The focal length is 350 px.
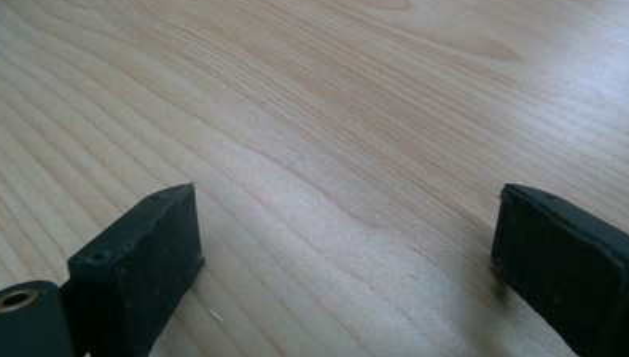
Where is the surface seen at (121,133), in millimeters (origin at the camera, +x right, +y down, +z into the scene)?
(-67, -16, 121)

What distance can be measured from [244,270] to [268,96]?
2.51 inches

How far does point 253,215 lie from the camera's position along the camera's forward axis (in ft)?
0.347

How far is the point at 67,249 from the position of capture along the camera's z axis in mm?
101

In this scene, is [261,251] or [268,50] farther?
[268,50]

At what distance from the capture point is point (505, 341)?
0.088 m

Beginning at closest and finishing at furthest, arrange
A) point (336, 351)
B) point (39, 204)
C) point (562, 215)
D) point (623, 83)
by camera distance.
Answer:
1. point (562, 215)
2. point (336, 351)
3. point (39, 204)
4. point (623, 83)

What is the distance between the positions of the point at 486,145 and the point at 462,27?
60mm

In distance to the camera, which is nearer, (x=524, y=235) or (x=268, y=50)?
(x=524, y=235)

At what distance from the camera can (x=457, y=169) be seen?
113 millimetres

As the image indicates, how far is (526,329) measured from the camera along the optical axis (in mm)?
89

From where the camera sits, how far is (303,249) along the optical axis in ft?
0.329

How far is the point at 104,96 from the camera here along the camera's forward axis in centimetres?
12.9

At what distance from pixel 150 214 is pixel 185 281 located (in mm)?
23

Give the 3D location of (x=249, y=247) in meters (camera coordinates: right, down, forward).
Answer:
(-0.019, 0.020, 0.101)

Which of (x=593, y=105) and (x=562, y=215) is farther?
(x=593, y=105)

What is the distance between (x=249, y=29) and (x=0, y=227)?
0.363 ft

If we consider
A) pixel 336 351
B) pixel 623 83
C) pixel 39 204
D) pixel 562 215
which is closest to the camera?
pixel 562 215

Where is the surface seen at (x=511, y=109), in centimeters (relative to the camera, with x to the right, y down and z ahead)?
(7.2, -2.5, 12.4)

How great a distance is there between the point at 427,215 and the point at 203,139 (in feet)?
0.256

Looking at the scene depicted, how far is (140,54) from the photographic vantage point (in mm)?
139

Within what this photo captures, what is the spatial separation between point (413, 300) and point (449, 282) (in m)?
0.012

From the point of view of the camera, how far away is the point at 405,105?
0.125 m
